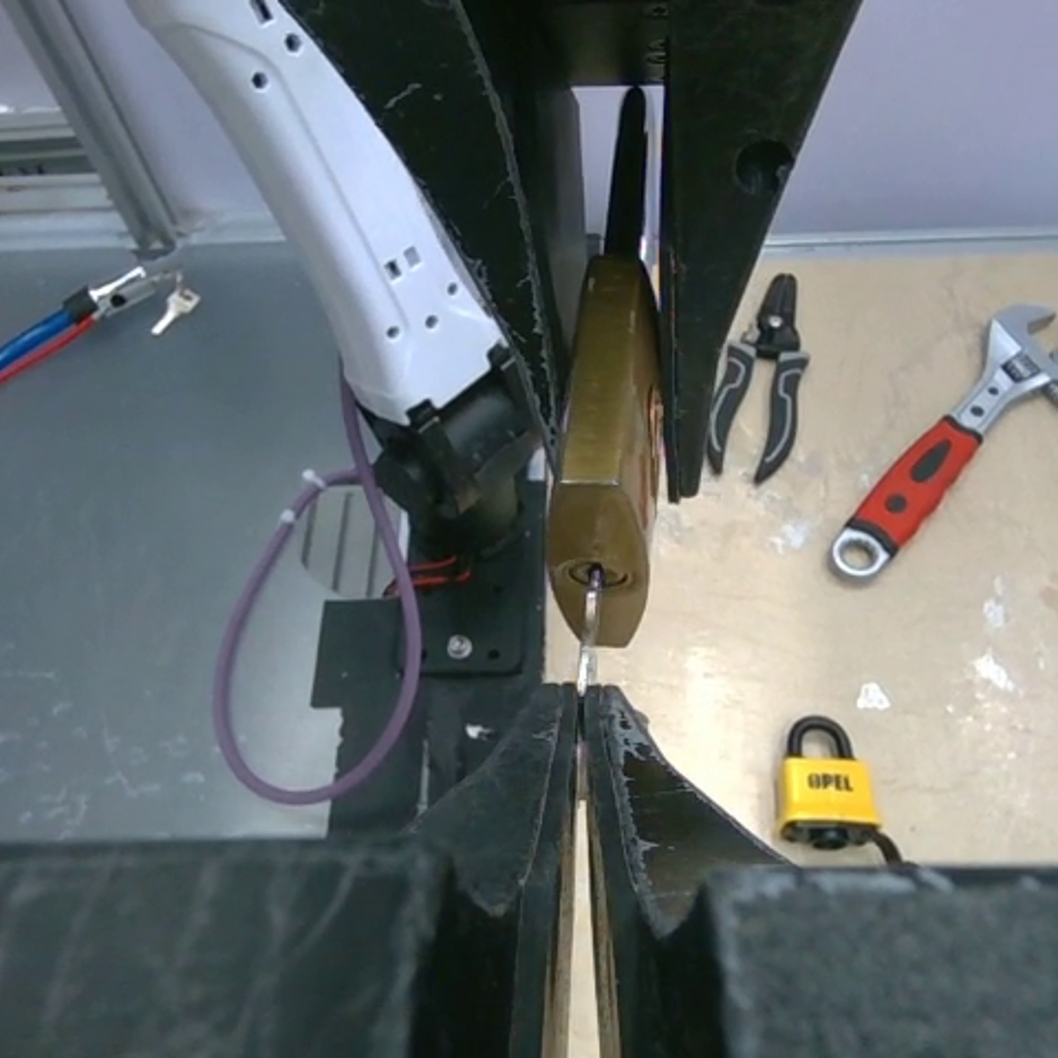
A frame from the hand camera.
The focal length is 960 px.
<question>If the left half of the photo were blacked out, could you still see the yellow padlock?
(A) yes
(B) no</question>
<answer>(A) yes</answer>
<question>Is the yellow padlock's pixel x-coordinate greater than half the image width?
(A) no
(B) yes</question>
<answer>(B) yes</answer>
